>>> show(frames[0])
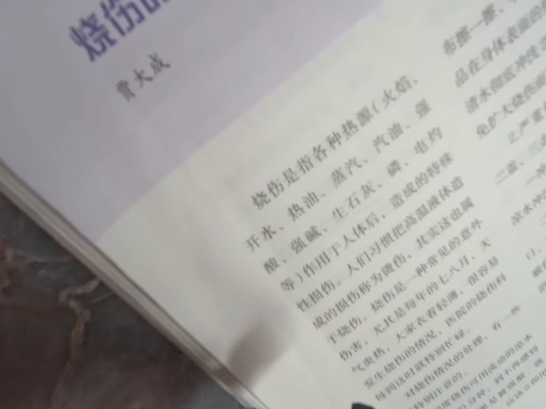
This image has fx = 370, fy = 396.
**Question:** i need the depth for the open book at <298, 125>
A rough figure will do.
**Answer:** Approx. 96 mm

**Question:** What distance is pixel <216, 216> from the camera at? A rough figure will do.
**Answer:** Approx. 101 mm

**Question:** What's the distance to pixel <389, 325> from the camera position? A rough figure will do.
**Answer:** Approx. 122 mm

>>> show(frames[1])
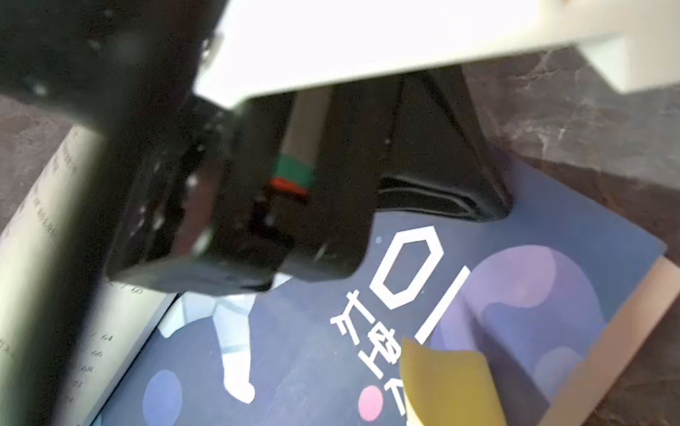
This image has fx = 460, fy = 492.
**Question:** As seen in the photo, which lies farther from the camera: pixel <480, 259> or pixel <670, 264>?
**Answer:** Pixel <480, 259>

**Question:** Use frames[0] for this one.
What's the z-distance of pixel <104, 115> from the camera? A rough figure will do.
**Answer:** Approx. 90 mm

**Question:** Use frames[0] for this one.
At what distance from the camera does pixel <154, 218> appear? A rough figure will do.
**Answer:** Approx. 99 mm

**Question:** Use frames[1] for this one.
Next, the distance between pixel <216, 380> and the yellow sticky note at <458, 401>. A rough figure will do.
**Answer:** Approx. 137 mm

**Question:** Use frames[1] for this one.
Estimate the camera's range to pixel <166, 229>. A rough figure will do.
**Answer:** Approx. 101 mm

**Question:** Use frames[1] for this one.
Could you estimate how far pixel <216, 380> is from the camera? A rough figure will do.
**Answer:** Approx. 229 mm

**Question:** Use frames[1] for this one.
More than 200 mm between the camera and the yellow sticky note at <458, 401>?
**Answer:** No

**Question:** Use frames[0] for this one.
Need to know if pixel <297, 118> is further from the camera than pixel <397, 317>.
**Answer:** No

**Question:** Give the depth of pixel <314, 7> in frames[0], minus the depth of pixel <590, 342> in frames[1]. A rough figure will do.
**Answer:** -49 mm

